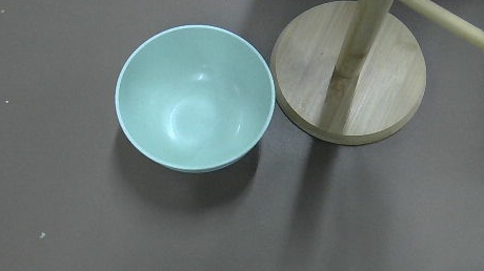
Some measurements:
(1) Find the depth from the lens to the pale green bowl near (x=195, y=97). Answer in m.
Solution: The range from the camera to the pale green bowl near (x=195, y=97) is 0.454 metres.
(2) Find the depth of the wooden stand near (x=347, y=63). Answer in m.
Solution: The range from the camera to the wooden stand near (x=347, y=63) is 0.439 metres.
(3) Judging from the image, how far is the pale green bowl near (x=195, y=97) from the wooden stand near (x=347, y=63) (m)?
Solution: Going straight from the pale green bowl near (x=195, y=97) to the wooden stand near (x=347, y=63) covers 0.143 metres.
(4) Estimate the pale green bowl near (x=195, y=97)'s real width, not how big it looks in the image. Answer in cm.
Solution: The real-world width of the pale green bowl near (x=195, y=97) is close to 13.1 centimetres.
